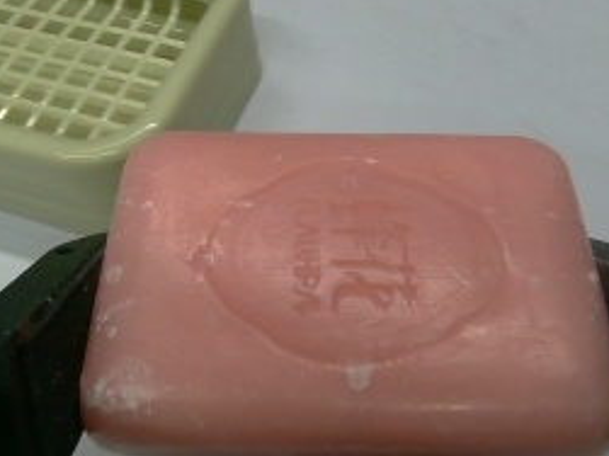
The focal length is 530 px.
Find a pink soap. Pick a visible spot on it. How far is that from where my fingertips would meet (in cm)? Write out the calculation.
Where the fingertips would meet: pixel (331, 282), depth ~ 11.2 cm
Pink soap: pixel (350, 306), depth ~ 7.2 cm
Ahead = object depth - fingertip depth = 7.2 - 11.2 = -4.0 cm
Right of the fingertips ~ -0.1 cm
Down from the fingertips ~ 0.0 cm
Distance = sqrt(ahead**2 + right**2 + down**2) = sqrt((-4.0)**2 + (-0.1)**2 + 0.0**2) = 4.0 cm
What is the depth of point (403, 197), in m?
0.081
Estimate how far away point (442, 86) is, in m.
0.168
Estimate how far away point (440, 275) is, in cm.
7.4
